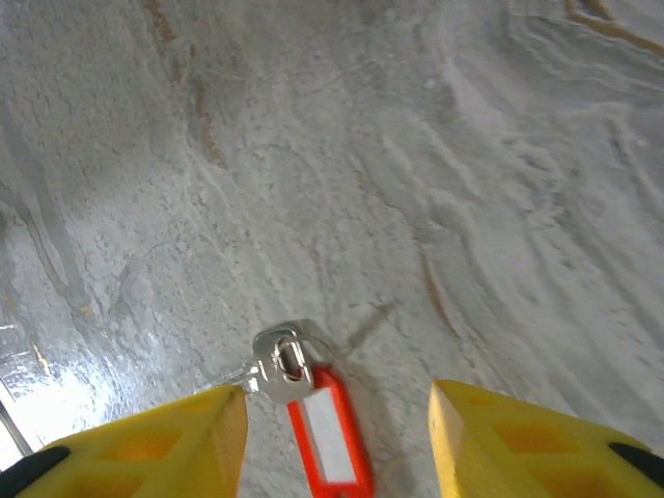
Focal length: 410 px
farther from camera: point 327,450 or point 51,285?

Point 51,285.

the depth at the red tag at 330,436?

5.1 inches.

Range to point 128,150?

6.3 inches.

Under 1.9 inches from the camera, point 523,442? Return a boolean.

False

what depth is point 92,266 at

6.8 inches.

